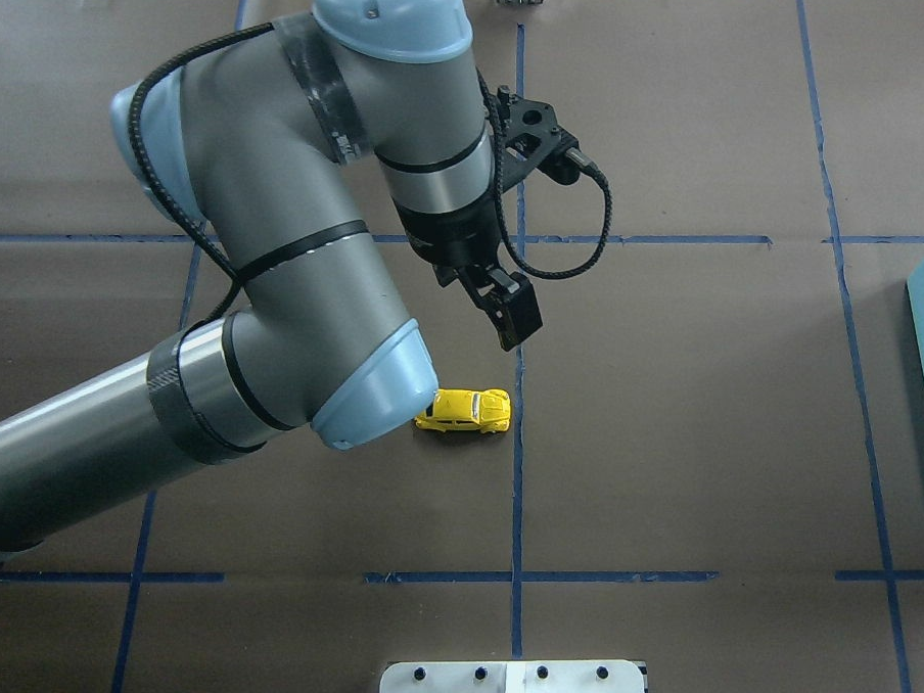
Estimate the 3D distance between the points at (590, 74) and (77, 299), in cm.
71.3
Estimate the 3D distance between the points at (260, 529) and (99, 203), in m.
0.476
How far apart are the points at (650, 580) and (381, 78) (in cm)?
58.9
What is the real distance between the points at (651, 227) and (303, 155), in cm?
59.4
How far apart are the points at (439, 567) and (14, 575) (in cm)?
44.6
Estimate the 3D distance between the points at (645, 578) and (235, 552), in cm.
43.7
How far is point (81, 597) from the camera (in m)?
0.739
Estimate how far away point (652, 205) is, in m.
0.917
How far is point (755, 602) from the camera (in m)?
0.752
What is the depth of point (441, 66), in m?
0.378
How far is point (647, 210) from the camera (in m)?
0.913
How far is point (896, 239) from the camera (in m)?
0.899
